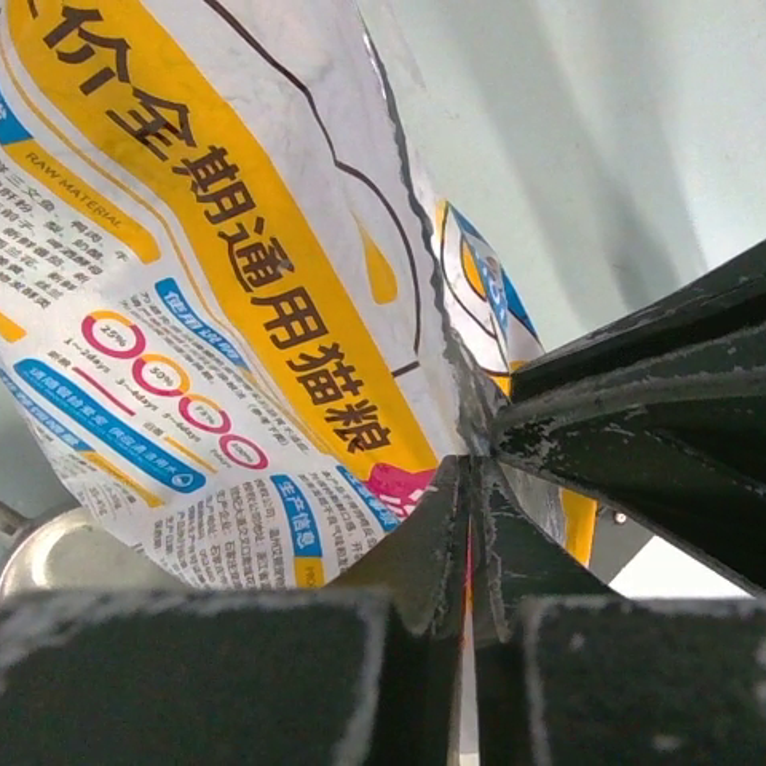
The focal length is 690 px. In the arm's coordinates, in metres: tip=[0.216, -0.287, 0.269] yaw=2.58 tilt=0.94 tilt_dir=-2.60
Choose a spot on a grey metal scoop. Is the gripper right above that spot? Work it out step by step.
Grey metal scoop: pixel (67, 554)
Where the gripper would land: (368, 439)
Gap right in the image ≈ -0.074 m
Gap up in the image ≈ -0.078 m
Image right, in the arm's axes = (cos(yaw), sin(yaw)) = (cos(2.58), sin(2.58)) = (-0.846, 0.533)
Image up, in the arm's axes = (-sin(yaw), cos(yaw)) = (-0.533, -0.846)
Move = gap right × image right + gap up × image up = -0.074 × (-0.846, 0.533) + (-0.078) × (-0.533, -0.846) = (0.104, 0.027) m
Target = tip + move = (0.216, -0.287) + (0.104, 0.027) = (0.320, -0.260) m
Distance to move = √(0.104² + 0.027²) = 0.107 m
Lined up (within 0.02 m)? 0.107 ≥ 0.02, so no
